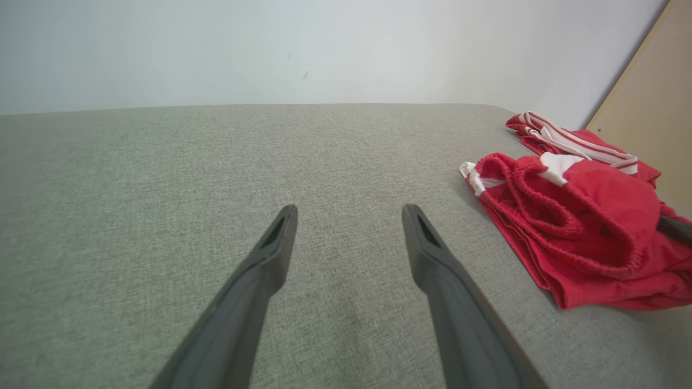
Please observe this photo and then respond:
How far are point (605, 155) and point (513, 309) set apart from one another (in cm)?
27.1

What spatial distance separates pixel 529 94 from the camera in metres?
0.840

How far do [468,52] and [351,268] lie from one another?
70.3 centimetres

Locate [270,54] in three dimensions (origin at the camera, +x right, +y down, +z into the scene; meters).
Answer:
(-0.137, -0.246, 0.487)

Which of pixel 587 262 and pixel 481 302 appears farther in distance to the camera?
pixel 587 262

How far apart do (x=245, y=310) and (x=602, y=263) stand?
0.785 ft

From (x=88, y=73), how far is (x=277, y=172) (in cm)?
40.6

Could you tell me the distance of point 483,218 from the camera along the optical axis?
23.2cm

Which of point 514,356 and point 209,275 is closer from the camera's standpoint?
point 514,356

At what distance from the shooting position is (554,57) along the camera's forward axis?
0.789m

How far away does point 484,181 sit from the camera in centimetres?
24.1

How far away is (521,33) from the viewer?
687mm

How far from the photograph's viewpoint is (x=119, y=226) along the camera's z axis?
0.516 feet

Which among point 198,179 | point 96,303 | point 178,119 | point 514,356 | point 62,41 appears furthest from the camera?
point 62,41

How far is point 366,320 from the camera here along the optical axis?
14.7 centimetres

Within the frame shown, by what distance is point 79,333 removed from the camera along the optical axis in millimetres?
113

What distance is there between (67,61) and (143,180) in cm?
36.5

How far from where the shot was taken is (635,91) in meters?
0.966

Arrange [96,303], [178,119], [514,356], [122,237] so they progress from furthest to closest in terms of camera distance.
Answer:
[178,119]
[122,237]
[96,303]
[514,356]

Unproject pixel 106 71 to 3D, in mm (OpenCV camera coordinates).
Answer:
(-371, -181, 396)

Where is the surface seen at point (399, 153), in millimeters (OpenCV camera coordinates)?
(62, -37, 295)

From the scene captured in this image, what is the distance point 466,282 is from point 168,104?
0.547 meters

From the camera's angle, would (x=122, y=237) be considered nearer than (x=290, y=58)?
Yes
